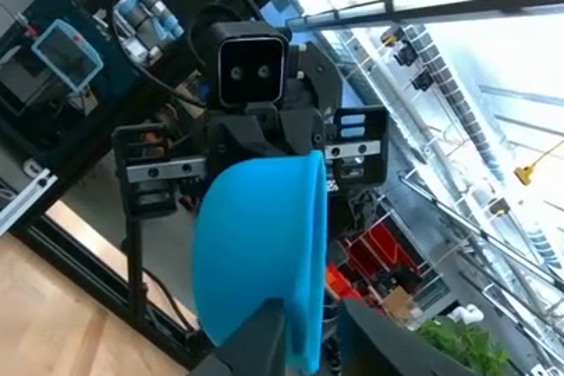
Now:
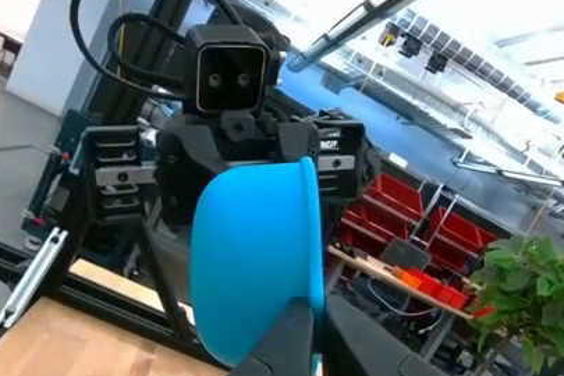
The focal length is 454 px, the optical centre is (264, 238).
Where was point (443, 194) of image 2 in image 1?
[381, 204]
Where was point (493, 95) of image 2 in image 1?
[458, 132]
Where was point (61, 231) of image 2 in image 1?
[51, 175]
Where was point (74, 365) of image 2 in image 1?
[31, 324]
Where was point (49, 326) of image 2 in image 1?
[10, 270]
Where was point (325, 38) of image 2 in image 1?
[334, 14]
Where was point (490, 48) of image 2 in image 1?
[474, 89]
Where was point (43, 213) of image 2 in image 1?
out of view
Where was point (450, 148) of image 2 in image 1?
[401, 161]
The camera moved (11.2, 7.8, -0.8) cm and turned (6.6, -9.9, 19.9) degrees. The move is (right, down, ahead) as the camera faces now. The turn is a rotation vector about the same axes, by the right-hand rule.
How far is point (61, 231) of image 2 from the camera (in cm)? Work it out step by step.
Same point in image 1: (51, 175)
Lens distortion: small
Corrected for the turn = (51, 175) rotated by (-6.6, 9.9, -19.9) degrees = (140, 287)
Disparity in x = 140 − 61 = 79 px
Pixels from centre = 140 − 264 = -124 px
Depth = (focal length × move right − pixels from centre × move ahead) / disparity = (454 × 11.2 − (-124) × (-0.8)) / 79 = (5084.8 − 99.2) / 79 = 4985.6 / 79 = 63.1 cm
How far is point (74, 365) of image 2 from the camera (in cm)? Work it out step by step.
Same point in image 1: (31, 324)
Lens distortion: small
Corrected for the turn = (31, 324) rotated by (-6.6, 9.9, -19.9) degrees = (165, 431)
Disparity in x = 165 − 74 = 91 px
Pixels from centre = 165 − 264 = -99 px
Depth = (focal length × move right − pixels from centre × move ahead) / disparity = (454 × 11.2 − (-99) × (-0.8)) / 91 = (5084.8 − 79.2) / 91 = 5005.6 / 91 = 55.0 cm
